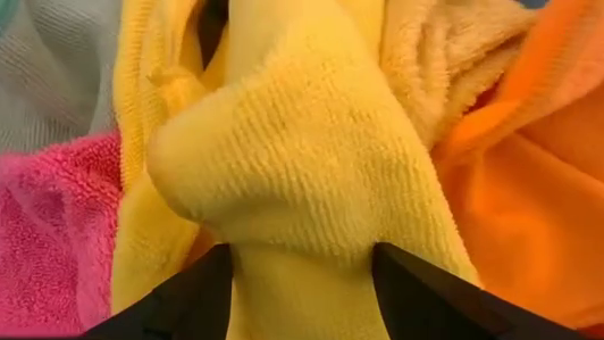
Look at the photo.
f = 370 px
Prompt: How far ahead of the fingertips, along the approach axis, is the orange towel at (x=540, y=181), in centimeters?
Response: About 5.8cm.

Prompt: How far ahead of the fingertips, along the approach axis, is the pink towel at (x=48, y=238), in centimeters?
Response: About 5.5cm.

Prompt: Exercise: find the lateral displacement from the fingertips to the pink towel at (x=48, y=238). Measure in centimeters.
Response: Estimate: 11.0cm to the left.

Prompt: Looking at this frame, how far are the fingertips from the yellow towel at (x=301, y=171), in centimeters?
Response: That's about 3.1cm.

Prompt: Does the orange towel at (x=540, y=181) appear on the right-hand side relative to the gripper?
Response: yes

